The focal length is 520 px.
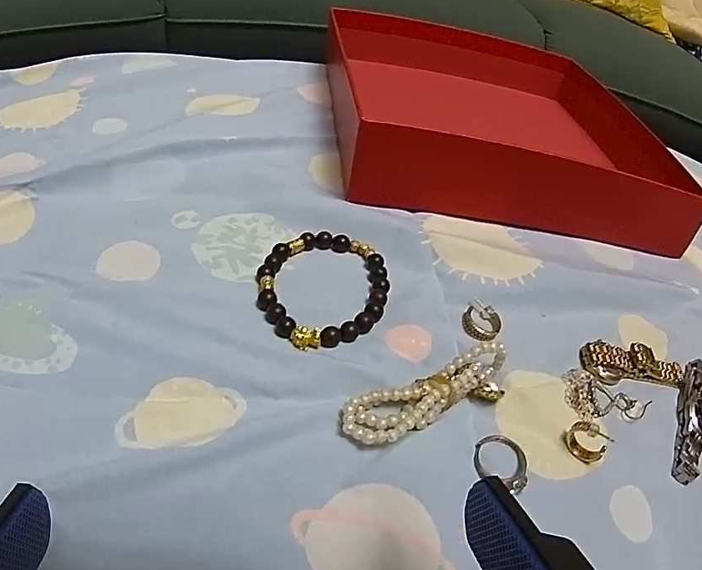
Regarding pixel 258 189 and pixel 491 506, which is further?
pixel 258 189

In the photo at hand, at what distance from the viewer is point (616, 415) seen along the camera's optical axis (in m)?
0.20

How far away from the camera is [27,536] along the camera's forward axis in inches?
3.30

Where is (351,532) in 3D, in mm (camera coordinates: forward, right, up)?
(146, 2, -75)

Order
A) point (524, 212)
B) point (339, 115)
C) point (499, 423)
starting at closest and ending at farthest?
point (499, 423), point (524, 212), point (339, 115)

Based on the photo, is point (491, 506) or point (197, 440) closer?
point (491, 506)

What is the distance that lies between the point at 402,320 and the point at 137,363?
0.354 ft

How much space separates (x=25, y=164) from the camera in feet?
0.86

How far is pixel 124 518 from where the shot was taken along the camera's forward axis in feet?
0.44

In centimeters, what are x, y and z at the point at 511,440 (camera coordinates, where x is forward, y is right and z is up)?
(18.2, 6.2, -5.6)

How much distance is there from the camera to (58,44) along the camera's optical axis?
0.78 meters

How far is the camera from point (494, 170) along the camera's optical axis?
0.847 ft

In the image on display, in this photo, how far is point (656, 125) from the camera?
3.103 ft

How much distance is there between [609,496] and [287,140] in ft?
0.84

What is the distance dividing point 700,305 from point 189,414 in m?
0.30

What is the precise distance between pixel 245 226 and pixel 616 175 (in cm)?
20.4

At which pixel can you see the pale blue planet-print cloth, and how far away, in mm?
[90, 301], 195 mm

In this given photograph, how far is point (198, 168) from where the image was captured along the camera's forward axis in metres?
0.28
